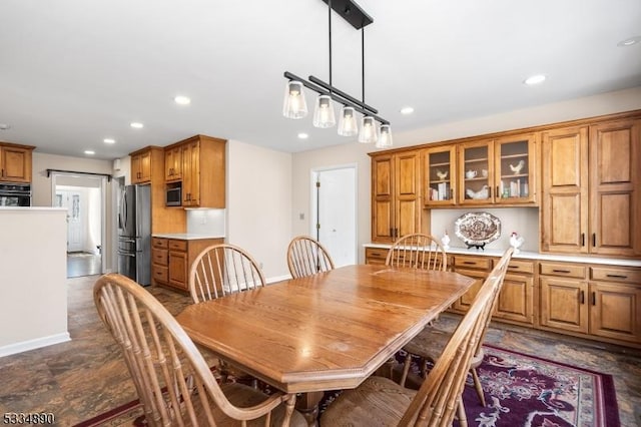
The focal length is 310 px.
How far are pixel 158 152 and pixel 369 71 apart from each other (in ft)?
13.6

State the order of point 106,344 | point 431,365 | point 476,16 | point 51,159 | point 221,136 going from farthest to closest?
point 51,159
point 221,136
point 106,344
point 431,365
point 476,16

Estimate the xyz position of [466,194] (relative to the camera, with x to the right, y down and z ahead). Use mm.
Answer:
(1723, -219, 3680)

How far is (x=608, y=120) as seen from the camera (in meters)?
2.84

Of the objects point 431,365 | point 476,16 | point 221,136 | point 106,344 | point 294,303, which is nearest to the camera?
point 294,303

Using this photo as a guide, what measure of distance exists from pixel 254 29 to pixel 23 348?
332 centimetres

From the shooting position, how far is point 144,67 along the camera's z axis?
8.08 ft

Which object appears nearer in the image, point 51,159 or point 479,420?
point 479,420

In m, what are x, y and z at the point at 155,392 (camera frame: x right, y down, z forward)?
(-0.45, 0.49, 0.85)

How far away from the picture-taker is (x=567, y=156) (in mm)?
3045

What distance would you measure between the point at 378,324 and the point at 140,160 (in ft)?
18.3

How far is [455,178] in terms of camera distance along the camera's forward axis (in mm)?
3709

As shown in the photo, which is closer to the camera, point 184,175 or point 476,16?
point 476,16

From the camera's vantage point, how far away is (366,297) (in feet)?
5.52

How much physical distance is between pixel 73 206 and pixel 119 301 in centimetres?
1168

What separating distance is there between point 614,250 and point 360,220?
115 inches

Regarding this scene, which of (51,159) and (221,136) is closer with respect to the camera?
(221,136)

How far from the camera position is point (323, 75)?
266cm

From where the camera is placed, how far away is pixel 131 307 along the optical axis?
83 cm

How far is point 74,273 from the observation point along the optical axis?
6348mm

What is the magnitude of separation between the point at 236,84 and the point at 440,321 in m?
3.20

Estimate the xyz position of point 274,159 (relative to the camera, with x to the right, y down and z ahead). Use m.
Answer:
(-0.82, -0.97, 5.61)

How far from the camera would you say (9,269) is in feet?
8.96
